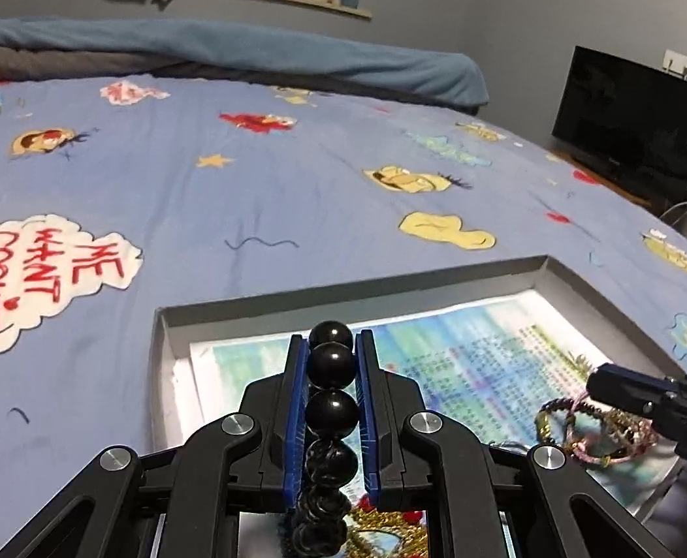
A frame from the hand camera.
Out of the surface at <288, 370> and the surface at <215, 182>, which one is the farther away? the surface at <215, 182>
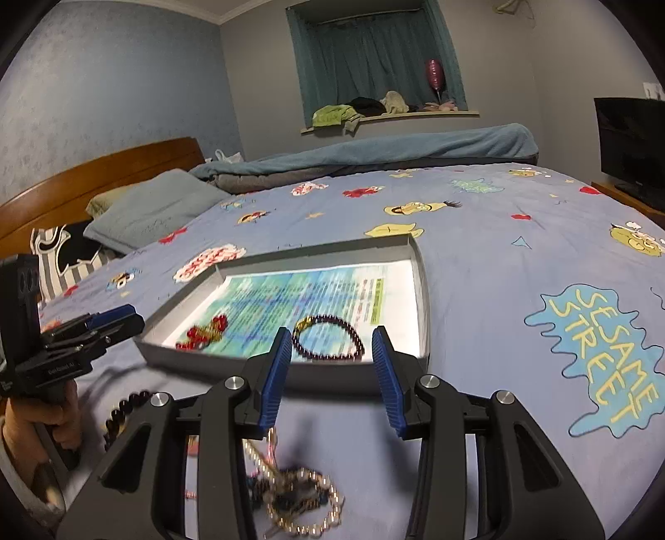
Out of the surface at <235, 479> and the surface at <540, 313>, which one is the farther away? the surface at <540, 313>
